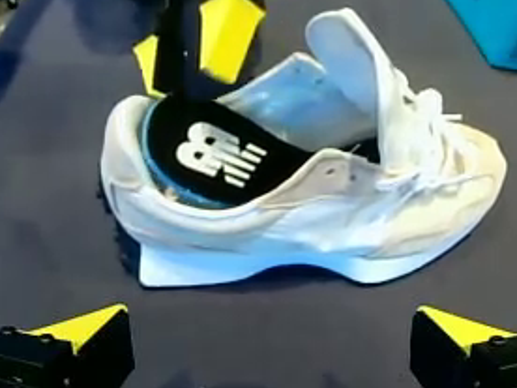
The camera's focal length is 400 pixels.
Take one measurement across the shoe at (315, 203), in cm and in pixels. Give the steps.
Real size: about 14.0 cm
Edge pixels: (260, 77), (347, 276)
Size in the image = sqrt((347 - 260)^2 + (276 - 77)^2) = 217 px
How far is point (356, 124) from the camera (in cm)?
24.1
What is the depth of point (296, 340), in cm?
24.0
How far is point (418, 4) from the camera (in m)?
0.492
